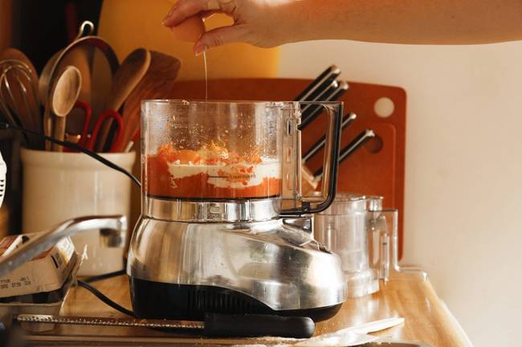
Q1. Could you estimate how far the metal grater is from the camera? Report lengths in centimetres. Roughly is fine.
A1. Approximately 143 centimetres

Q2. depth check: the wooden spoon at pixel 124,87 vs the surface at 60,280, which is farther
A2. The wooden spoon at pixel 124,87

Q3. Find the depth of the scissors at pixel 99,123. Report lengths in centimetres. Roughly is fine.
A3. Approximately 181 centimetres

